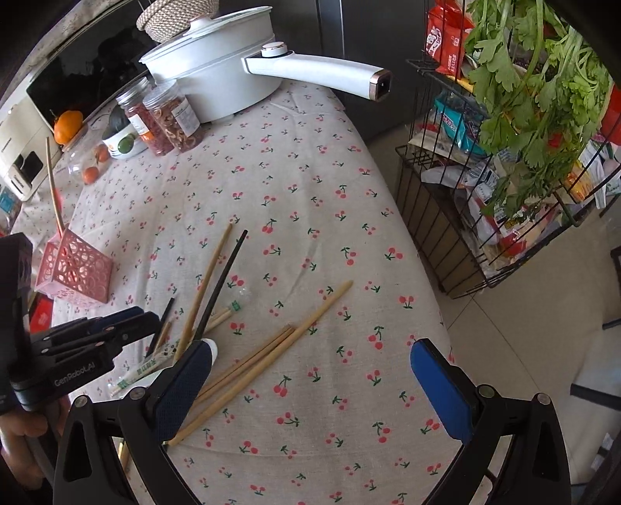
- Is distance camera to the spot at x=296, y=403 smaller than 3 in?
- Nope.
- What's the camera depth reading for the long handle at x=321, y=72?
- 7.8 in.
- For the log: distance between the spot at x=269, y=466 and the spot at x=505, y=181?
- 12.5 in.
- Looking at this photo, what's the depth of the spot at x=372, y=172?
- 10.0 in.
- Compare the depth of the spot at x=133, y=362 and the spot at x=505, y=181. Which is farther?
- The spot at x=133, y=362.
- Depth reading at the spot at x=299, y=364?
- 7.3 in.
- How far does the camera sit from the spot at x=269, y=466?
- 5.9 in.
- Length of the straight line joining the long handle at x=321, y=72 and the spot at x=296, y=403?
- 13.1 in.
